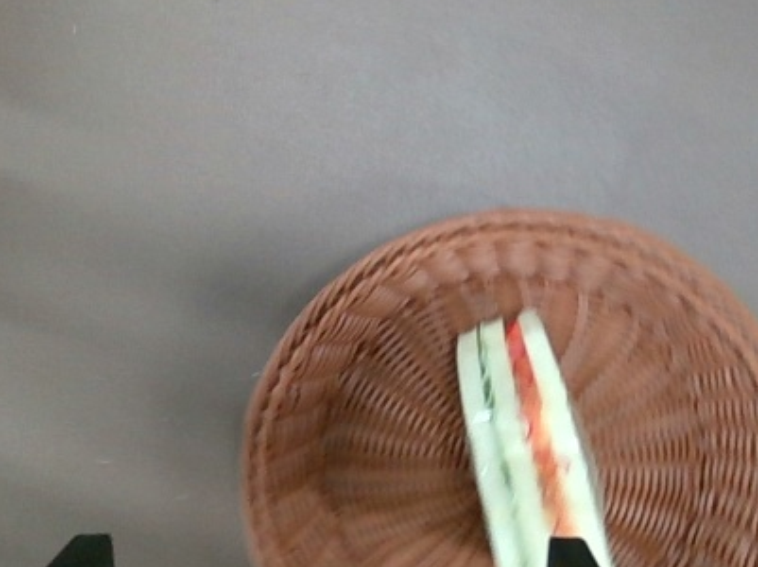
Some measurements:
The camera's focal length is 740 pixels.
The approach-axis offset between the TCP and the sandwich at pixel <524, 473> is 17.1 centimetres.
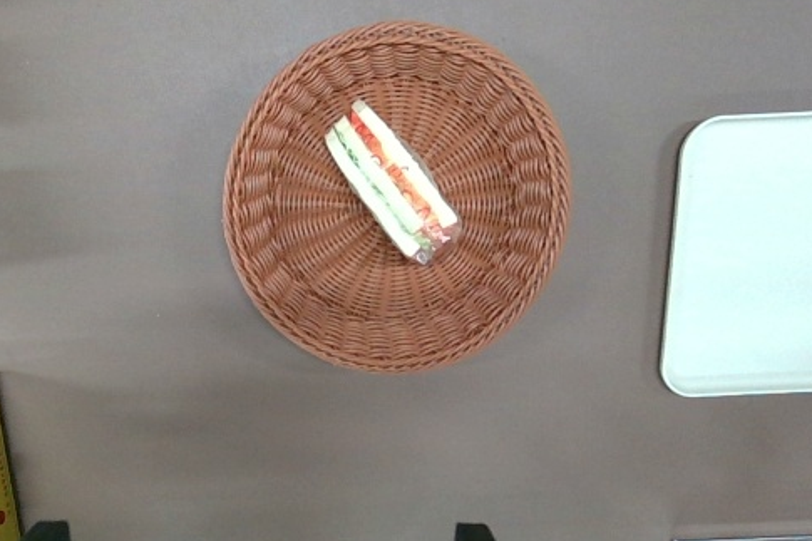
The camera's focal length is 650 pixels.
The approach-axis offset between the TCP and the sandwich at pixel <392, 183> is 36.5 centimetres.
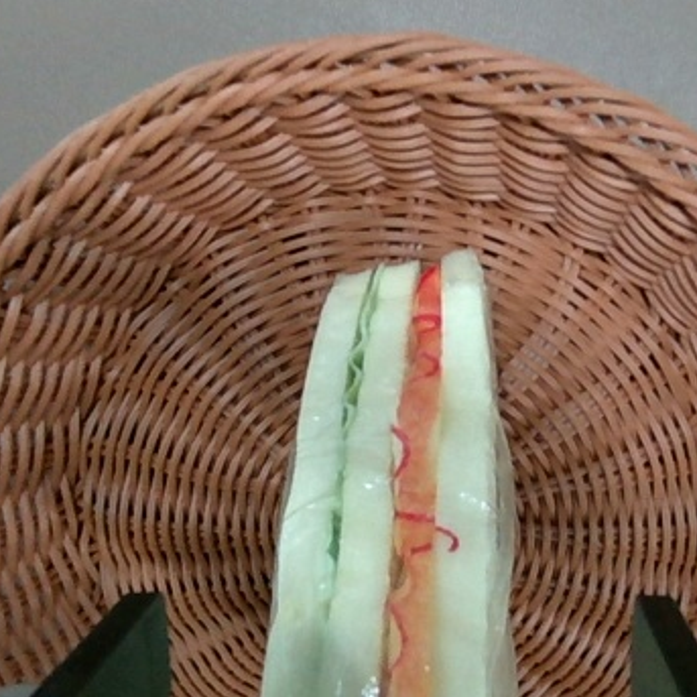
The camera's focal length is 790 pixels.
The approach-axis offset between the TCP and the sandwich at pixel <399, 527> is 2.0 centimetres.
